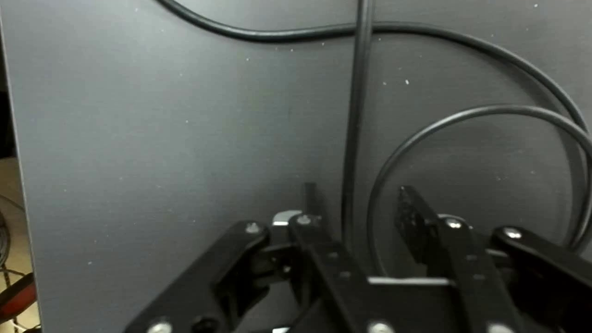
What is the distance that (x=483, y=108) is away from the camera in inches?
7.80

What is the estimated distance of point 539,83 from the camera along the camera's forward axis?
0.656 feet

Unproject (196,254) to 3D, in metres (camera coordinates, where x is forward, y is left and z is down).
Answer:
(0.197, 0.059, 0.050)

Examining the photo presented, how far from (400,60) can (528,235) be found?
0.114m

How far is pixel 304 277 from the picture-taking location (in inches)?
4.24

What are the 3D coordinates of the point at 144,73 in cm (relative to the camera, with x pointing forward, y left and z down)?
(18.1, 8.2, -5.0)

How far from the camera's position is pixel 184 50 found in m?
0.181

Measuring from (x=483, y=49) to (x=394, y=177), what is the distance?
89 millimetres

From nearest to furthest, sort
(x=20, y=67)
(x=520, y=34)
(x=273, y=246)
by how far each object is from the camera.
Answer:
(x=273, y=246), (x=20, y=67), (x=520, y=34)

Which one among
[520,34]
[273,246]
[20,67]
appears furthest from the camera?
[520,34]

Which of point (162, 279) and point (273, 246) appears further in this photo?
point (162, 279)

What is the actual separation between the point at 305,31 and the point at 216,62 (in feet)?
0.168

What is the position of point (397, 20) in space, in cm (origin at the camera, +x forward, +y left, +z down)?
(18.8, -5.5, -8.2)

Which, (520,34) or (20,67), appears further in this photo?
(520,34)

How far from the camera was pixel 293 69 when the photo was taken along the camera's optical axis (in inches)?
7.37

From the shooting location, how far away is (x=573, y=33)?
0.648 ft

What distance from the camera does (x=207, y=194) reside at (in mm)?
193

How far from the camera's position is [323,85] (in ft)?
0.623

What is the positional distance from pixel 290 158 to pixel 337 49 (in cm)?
6.6

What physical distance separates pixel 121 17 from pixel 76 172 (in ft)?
0.283

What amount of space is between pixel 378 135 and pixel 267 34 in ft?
0.273

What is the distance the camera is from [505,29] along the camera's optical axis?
194 millimetres

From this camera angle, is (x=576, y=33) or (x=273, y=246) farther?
(x=576, y=33)
